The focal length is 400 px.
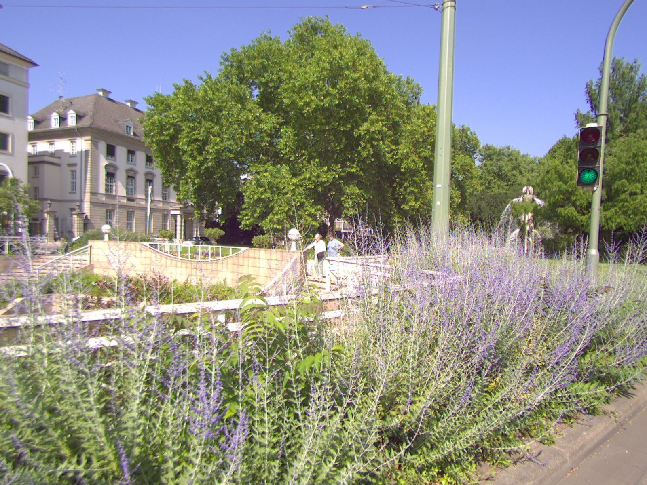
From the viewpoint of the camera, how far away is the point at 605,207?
31.1 m

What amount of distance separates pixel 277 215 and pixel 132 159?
38689 mm

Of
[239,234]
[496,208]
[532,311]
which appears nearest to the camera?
[532,311]

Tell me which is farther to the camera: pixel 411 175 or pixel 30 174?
pixel 30 174

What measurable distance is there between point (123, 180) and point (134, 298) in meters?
57.0

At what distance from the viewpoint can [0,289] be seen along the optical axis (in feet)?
50.2

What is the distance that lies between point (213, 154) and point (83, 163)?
102 feet

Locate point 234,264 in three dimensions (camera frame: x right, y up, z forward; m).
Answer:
(-3.62, -0.88, 16.07)

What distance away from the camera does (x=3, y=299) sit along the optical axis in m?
15.3

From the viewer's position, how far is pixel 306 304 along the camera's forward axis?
7.76 meters

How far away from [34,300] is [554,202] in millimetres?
38728

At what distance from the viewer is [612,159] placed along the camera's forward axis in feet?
99.2

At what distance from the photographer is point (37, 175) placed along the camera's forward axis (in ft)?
162

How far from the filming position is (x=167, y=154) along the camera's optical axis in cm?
3615

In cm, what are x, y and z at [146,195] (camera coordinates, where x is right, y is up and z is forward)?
(-2600, 660, 5764)

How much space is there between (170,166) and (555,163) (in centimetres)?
3362

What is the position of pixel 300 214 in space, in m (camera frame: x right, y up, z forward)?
(-1.68, 1.89, 28.50)

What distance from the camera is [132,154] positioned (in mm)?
55314

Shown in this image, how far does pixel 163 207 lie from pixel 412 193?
4243cm

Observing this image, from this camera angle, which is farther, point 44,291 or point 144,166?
point 144,166

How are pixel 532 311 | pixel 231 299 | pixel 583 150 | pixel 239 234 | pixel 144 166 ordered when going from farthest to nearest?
pixel 144 166 → pixel 239 234 → pixel 231 299 → pixel 583 150 → pixel 532 311

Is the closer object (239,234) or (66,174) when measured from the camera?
(239,234)

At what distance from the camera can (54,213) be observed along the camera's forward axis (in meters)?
50.7
